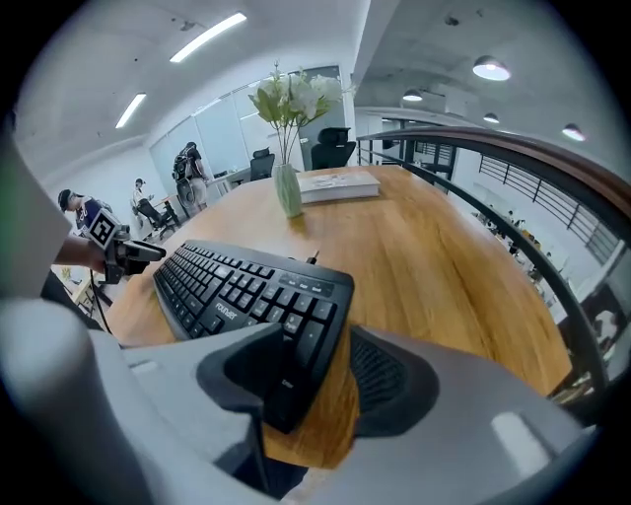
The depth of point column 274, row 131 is 231.8 centimeters.
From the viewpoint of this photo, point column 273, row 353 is 8.0 centimeters away.
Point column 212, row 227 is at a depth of 41.3 centimeters.
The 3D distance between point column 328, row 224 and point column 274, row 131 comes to 310.4 centimeters.
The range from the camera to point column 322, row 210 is 36.5 centimeters.
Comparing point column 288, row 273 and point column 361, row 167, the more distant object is point column 361, row 167.
